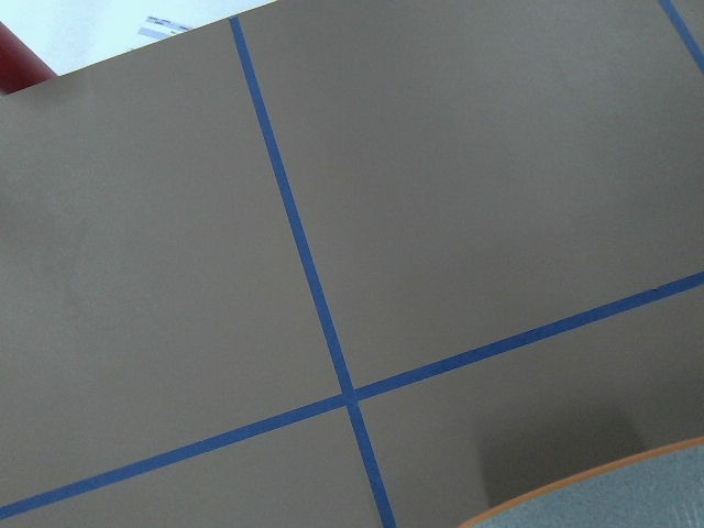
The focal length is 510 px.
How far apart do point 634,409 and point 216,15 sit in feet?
2.111

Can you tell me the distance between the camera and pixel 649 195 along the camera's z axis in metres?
0.444

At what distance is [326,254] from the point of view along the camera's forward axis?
458 millimetres

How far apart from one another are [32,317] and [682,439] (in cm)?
56.3

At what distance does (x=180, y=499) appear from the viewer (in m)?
0.418

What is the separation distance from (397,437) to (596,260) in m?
0.225

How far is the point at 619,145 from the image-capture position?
1.498 ft

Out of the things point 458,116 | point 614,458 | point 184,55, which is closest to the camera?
point 614,458

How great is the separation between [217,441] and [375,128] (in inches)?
12.35

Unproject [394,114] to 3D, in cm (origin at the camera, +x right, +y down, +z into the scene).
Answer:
(4.0, -14.4, 48.5)

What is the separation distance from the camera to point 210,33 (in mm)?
527

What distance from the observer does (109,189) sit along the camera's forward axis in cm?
49.4

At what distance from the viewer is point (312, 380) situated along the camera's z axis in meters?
0.432

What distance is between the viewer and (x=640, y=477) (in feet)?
1.116

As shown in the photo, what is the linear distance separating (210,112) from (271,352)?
0.245 m

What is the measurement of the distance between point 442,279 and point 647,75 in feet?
0.894

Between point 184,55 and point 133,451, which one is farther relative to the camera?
point 184,55

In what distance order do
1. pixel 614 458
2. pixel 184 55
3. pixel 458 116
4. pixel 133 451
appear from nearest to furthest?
pixel 614 458 → pixel 133 451 → pixel 458 116 → pixel 184 55

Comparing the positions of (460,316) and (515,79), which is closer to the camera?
(460,316)

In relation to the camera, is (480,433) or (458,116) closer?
(480,433)

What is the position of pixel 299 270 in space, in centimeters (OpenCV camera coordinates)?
(-4.7, 0.3, 45.7)

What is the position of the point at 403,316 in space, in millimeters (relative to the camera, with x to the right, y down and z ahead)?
(44, 43, 438)

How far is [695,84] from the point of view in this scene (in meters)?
0.464
